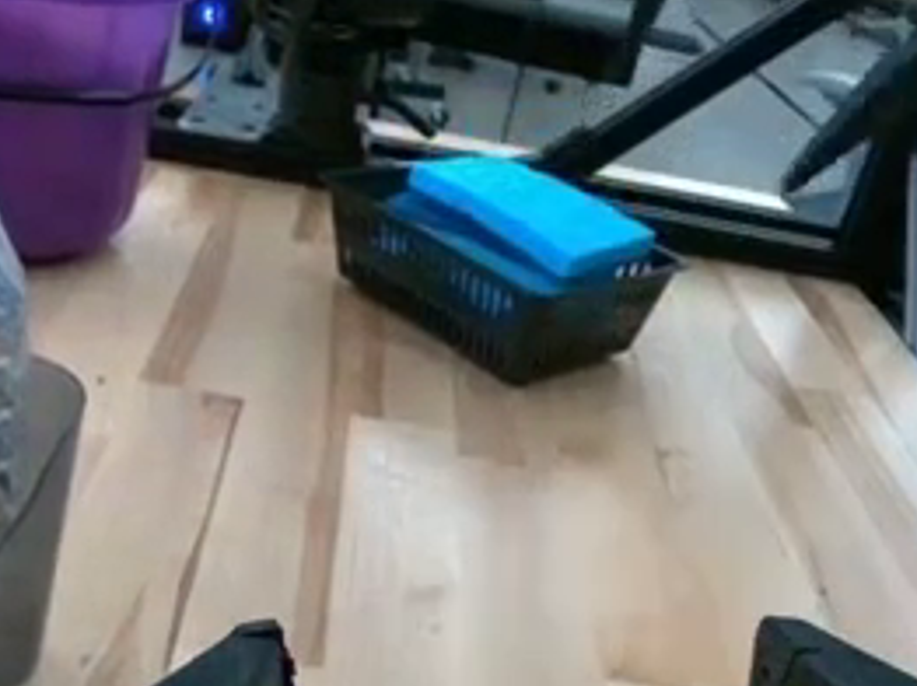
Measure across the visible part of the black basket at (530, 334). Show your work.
Physical size ≈ 15.4 cm
Edges: (337, 237), (633, 332)
Apparent size = √((633 - 337)² + (332 - 237)²) = 311 px
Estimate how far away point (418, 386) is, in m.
0.505
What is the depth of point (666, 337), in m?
0.609
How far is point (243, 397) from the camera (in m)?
0.466
